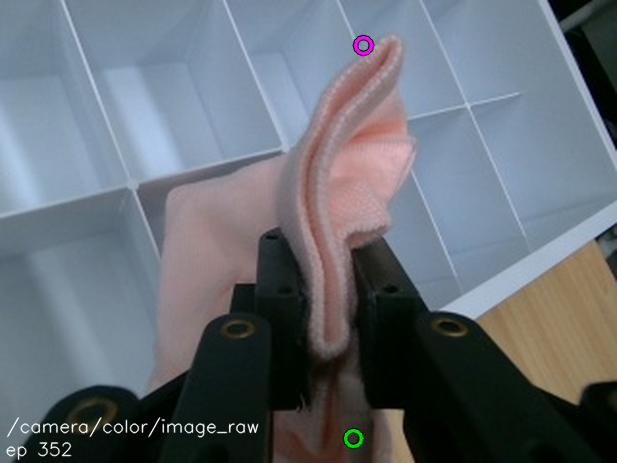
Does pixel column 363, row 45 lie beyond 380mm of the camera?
no
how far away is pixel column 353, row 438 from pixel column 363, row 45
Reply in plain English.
roughly 240mm
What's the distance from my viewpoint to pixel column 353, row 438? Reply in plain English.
Roughly 78mm.
